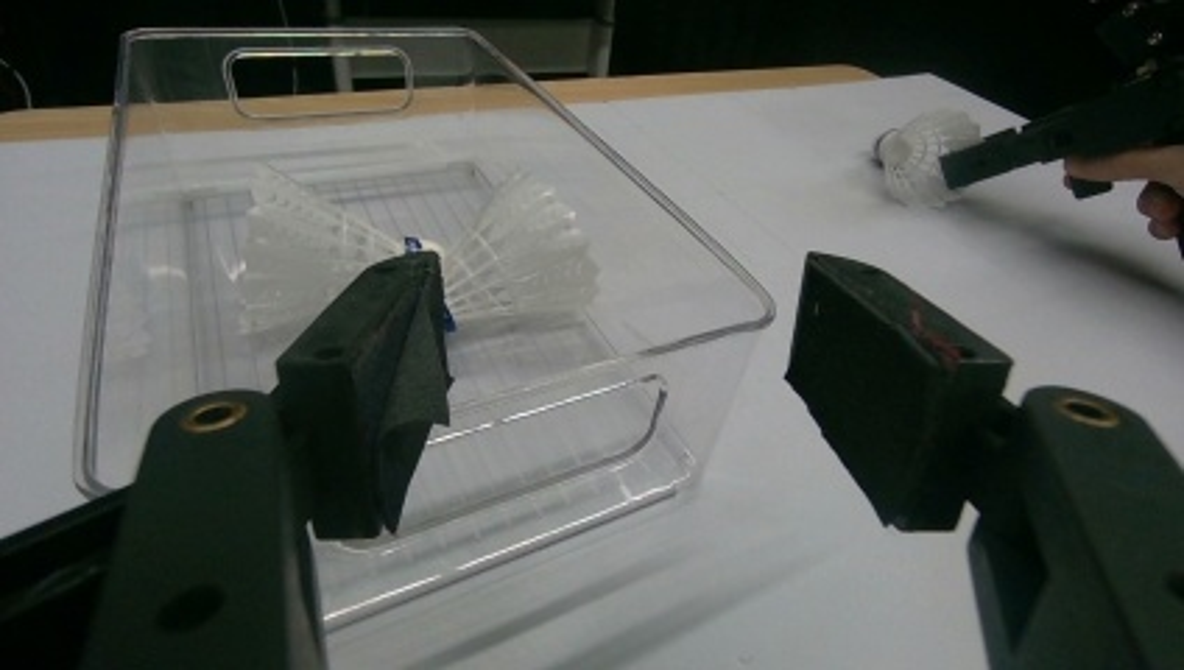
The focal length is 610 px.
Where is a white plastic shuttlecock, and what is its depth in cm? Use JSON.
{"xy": [942, 132], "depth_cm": 39.3}
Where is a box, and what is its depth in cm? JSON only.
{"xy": [590, 397], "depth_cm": 14.6}
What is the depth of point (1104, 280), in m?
0.365
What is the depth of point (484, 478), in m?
0.150
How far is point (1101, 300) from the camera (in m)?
0.346
